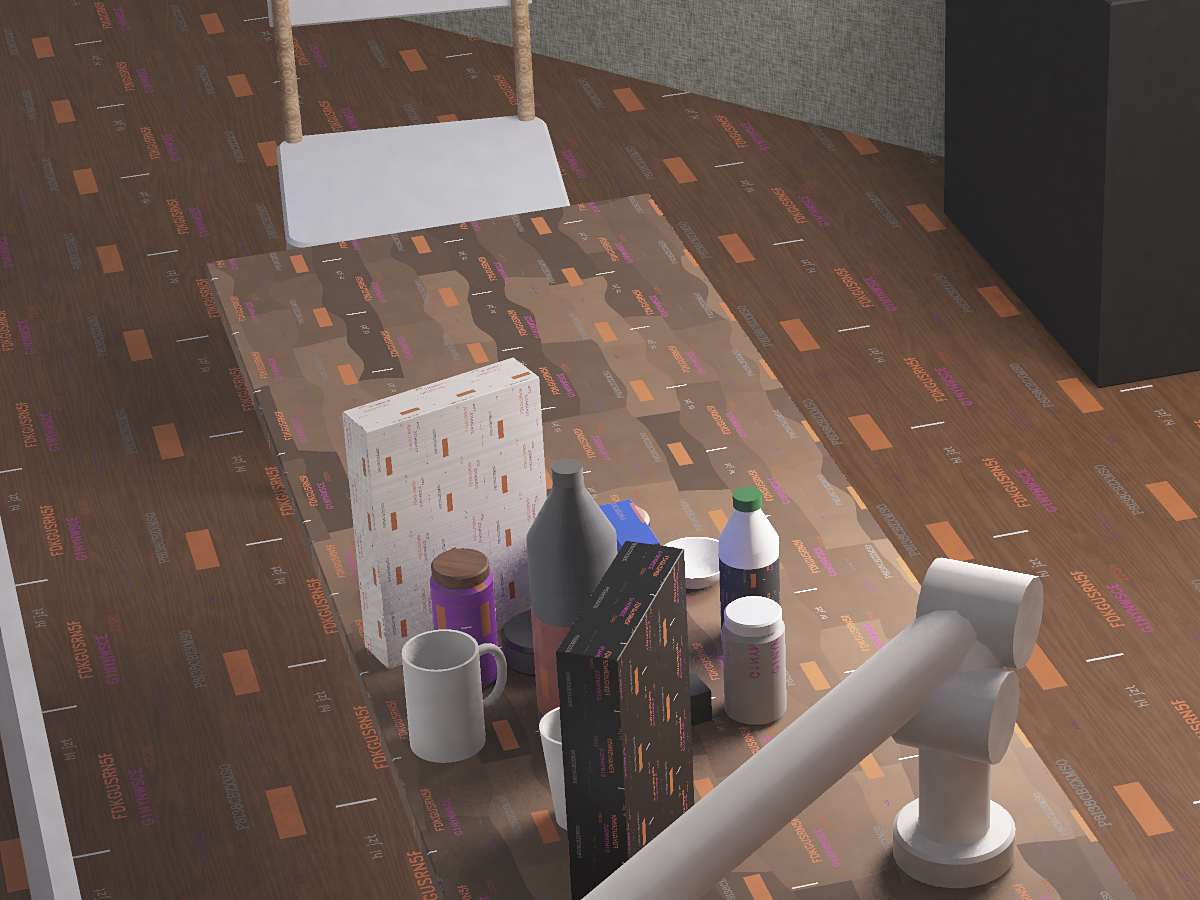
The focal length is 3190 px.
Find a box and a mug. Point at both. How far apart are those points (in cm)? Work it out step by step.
Box: pixel (443, 494), depth: about 328.5 cm
Mug: pixel (447, 694), depth: about 315.0 cm
Difference across the image: about 19.6 cm
Depth difference = 328.5 - 315.0 = 13.5 cm
Straight-line distance = sqrt(difference across the image^2 + depth difference^2) = sqrt(19.6^2 + 13.5^2) = 23.8 cm
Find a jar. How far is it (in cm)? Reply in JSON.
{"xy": [466, 600], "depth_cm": 324.0}
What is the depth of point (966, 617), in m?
2.92
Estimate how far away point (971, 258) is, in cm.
572.0
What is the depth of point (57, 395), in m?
5.43
